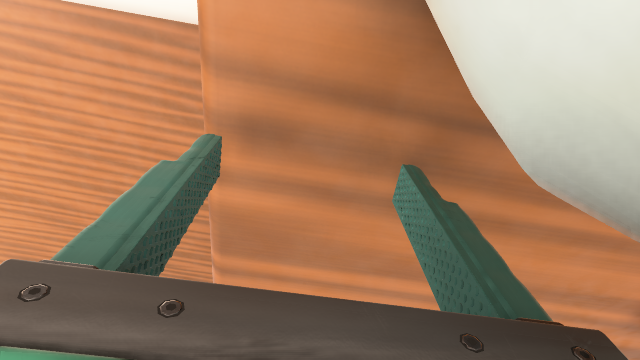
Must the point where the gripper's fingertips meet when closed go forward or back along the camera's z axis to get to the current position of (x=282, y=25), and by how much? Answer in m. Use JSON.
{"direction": "back", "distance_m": 0.023}

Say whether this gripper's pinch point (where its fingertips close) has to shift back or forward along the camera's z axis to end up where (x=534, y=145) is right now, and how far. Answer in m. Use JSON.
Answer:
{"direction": "back", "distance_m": 0.145}

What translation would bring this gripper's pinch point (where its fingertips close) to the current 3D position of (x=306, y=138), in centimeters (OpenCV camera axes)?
(-0.3, -2.0, 2.4)

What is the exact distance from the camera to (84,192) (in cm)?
141.0

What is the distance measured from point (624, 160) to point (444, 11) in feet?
0.214

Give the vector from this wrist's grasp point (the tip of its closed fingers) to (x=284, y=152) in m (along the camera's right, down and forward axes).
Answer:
(-0.018, -0.012, 0.032)

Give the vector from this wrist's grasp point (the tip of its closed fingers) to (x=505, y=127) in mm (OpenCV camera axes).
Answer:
(40, -4, -138)

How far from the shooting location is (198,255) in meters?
1.662

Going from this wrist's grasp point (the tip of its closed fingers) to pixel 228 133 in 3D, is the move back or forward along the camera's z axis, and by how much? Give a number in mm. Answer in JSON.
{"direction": "forward", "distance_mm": 23}

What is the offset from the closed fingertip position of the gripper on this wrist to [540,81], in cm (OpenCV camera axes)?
(3.9, -0.9, -15.1)

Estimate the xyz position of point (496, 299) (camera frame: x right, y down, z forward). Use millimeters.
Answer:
(51, 34, 107)

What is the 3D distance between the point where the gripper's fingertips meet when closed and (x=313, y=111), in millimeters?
36

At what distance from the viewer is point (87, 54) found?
103.0 cm

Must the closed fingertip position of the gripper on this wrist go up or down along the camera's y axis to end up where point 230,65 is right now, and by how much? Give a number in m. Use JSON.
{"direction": "up", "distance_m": 0.056}

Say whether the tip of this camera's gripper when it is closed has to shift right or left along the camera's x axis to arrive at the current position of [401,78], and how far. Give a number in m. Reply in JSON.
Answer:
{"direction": "right", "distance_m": 0.050}

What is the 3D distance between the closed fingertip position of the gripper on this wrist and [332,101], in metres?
0.042

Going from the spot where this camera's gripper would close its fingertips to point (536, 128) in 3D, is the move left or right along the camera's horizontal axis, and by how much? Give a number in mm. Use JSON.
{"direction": "right", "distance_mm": 41}

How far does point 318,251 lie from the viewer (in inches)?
12.25

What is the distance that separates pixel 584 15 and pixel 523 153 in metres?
0.025

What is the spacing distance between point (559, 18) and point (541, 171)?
2.7cm
